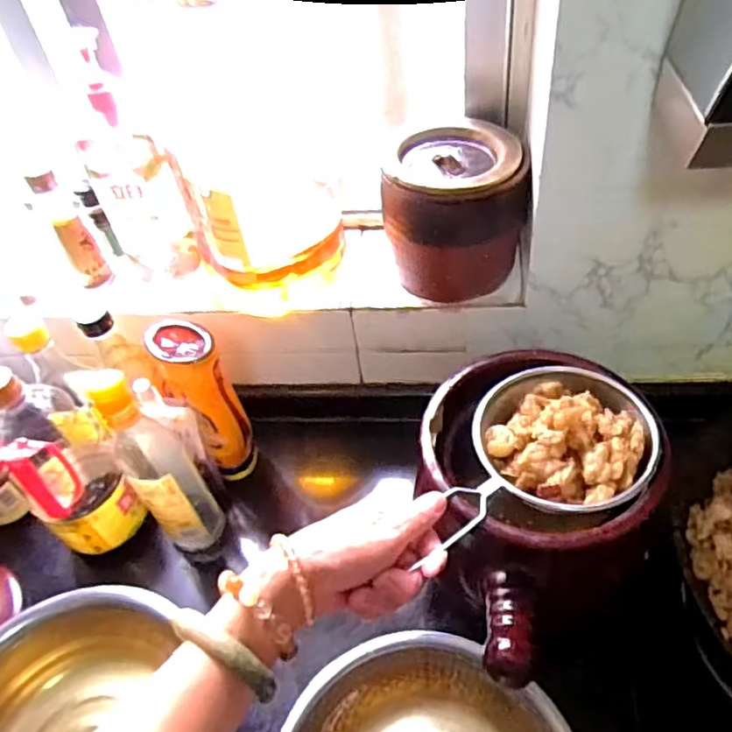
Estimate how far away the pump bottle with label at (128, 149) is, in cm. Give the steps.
Edge pixels: (70, 29), (185, 276)
Real size ≈ 28.4 cm
Size in the image = √((185 - 70)² + (276 - 29)²) = 272 px
Focal length ≈ 620 px
Depth = focal length · real size / size in the image = 620 · 28.4 / 272 = 64.7 cm
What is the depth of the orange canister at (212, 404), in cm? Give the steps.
Edge pixels: (168, 319), (240, 479)
Real size ≈ 19.0 cm
Size in the image = √((240 - 168)² + (479 - 319)²) = 175 px
Depth = focal length · real size / size in the image = 620 · 19.0 / 175 = 67.3 cm
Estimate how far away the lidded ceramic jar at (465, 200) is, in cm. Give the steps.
Edge pixels: (456, 119), (456, 303)
Real size ≈ 19.7 cm
Size in the image = 303 - 119 = 184 px
Depth = focal length · real size / size in the image = 620 · 19.7 / 184 = 66.4 cm
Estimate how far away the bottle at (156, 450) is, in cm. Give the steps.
Edge pixels: (100, 369), (209, 551)
Real size ≈ 20.6 cm
Size in the image = √((209 - 100)² + (551 - 369)²) = 212 px
Depth = focal length · real size / size in the image = 620 · 20.6 / 212 = 60.2 cm
